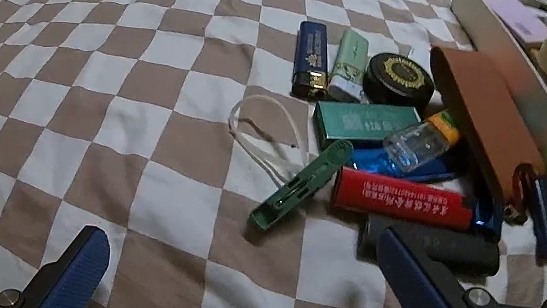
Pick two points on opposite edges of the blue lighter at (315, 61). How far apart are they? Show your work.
Real span: about 2.3 cm
Opposite edges: (294, 59), (328, 63)
Apparent span = sqrt((328 - 294)^2 + (63 - 59)^2) = 34 px
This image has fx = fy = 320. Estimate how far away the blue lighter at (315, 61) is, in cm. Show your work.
Depth = focal length * real span / apparent span = 320 * 2.3 / 34 = 21.6 cm
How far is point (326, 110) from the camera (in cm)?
17.4
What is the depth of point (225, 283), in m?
0.12
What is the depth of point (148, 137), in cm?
16.9
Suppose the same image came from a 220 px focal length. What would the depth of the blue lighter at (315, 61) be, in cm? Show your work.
Depth = focal length * real span / apparent span = 220 * 2.3 / 34 = 14.9 cm
